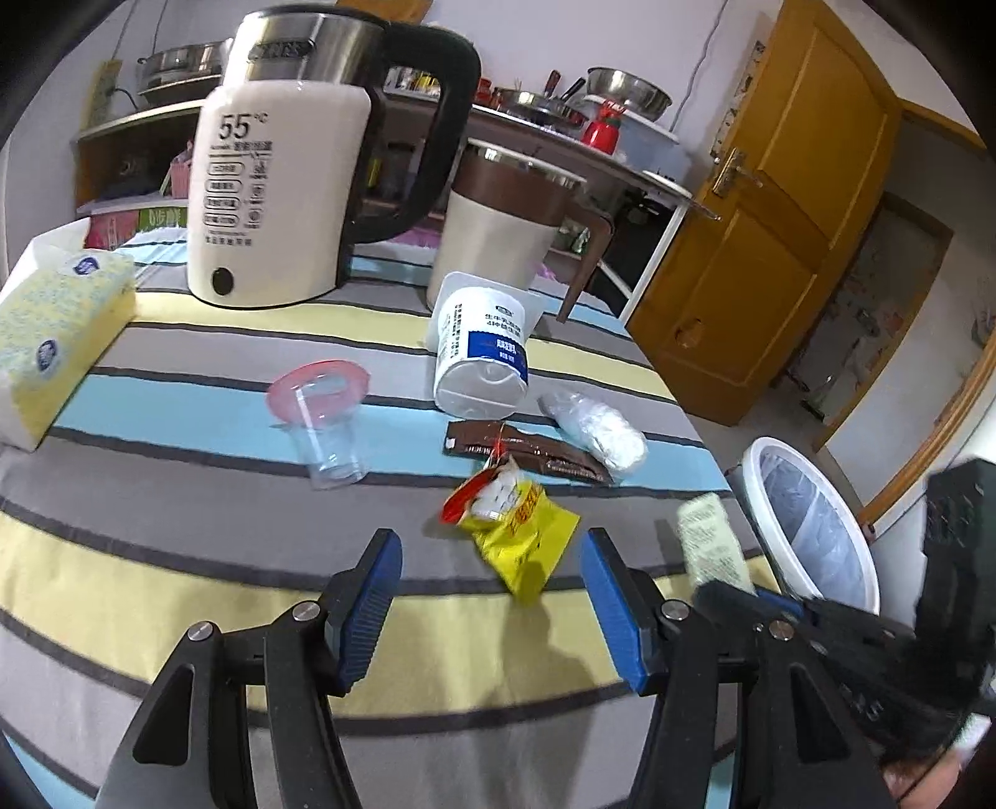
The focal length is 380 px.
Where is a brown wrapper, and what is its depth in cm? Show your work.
Location: (530, 452)
Opposite edges: (446, 432), (604, 466)
Size in the image = √((604 - 446)² + (466 - 432)²) = 162 px
True size ≈ 8.9 cm
Distance = focal length · true size / size in the image = 380 · 8.9 / 162 = 20.9 cm
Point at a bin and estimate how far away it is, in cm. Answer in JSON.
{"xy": [810, 523], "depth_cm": 34.6}
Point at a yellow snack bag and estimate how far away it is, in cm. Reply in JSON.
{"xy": [520, 529], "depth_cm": 14.3}
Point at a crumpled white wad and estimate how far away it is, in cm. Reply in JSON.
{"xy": [598, 424], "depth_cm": 20.5}
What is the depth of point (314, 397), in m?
0.142
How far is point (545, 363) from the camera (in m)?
0.282
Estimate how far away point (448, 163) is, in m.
0.209
